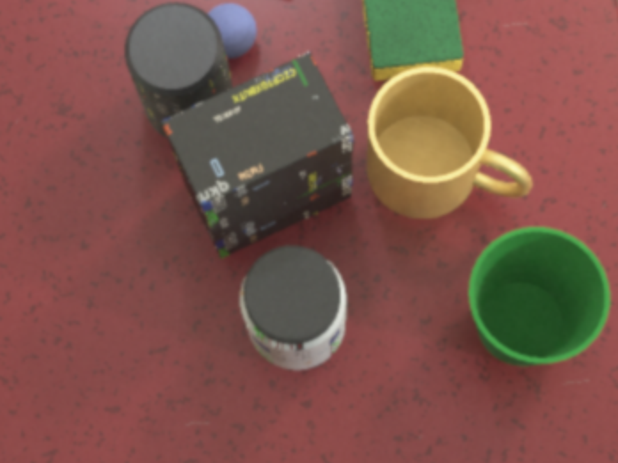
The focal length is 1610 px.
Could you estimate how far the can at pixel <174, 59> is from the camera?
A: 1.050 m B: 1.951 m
A
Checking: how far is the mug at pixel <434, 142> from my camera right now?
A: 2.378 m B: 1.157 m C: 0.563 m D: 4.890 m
B
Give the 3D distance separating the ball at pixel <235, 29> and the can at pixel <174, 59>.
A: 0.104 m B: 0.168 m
A
